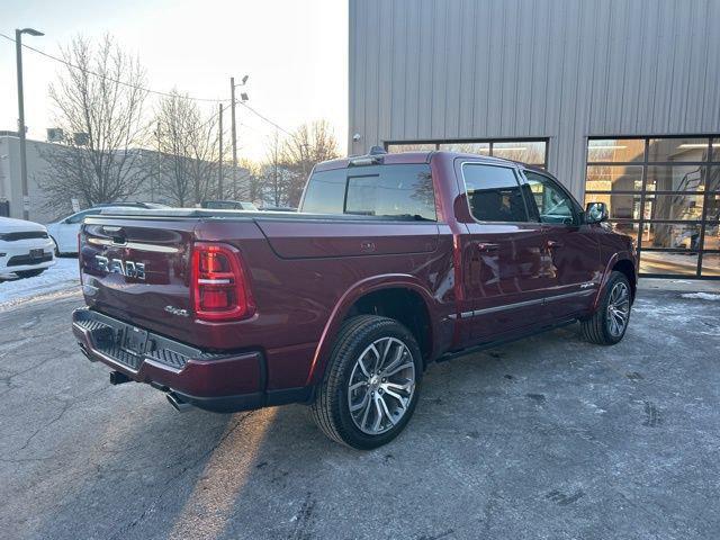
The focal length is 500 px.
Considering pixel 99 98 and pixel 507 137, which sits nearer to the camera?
pixel 507 137

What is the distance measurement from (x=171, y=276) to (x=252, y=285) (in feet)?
1.48

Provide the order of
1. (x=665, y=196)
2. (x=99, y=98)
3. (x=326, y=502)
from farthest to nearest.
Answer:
(x=99, y=98) > (x=665, y=196) > (x=326, y=502)

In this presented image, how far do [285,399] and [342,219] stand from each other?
1070mm

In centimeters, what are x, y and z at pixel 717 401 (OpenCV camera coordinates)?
(278, 102, 393)

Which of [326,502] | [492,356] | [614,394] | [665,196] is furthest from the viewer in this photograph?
[665,196]

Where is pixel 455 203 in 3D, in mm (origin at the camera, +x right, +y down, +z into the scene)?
(679, -478, 3604)

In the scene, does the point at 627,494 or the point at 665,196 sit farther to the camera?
the point at 665,196

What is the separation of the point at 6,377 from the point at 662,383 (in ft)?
18.7

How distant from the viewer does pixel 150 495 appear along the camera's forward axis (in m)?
2.63

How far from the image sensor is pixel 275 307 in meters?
2.50

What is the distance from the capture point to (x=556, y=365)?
4793 millimetres

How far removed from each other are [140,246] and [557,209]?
3659 mm

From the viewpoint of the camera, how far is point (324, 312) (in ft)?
8.96

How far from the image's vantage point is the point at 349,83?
1115 cm

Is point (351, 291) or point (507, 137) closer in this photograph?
point (351, 291)

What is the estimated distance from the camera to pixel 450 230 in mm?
3492

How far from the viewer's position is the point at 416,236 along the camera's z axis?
10.7ft

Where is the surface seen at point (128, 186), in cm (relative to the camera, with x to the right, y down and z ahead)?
(-927, -336, 2023)

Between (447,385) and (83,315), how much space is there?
2798mm

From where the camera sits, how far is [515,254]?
4.02 meters

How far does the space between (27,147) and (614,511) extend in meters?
35.4

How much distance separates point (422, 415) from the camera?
11.9 ft
